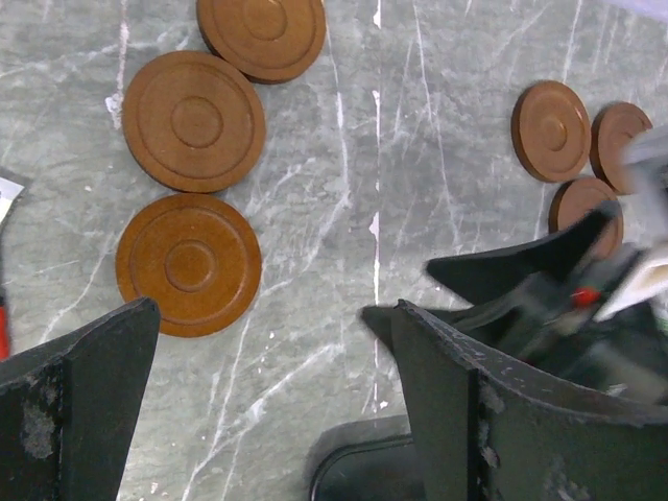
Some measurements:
What is the projected distance from the fingertips to the coaster seen at (188, 262) along the approach direction? Answer in a sentence. Answer: The gripper's remaining advance to be level with the coaster seen at (188, 262) is 131 mm.
what's the side-to-side gap from the fingers to the coaster seen at (188, 262)
Answer in a sentence. Answer: To line the gripper up with the coaster seen at (188, 262), it needs to move 74 mm left.
